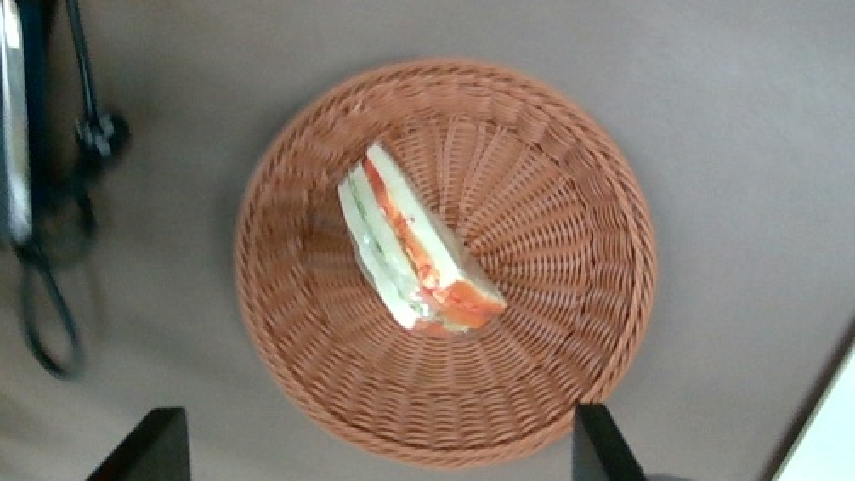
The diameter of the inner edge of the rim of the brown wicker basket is 27.4 cm.
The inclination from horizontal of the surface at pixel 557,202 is 6°.
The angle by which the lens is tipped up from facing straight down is 15°.
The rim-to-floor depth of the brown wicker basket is 4.3 cm.
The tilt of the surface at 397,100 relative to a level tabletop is 58°.
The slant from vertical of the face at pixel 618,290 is 35°.
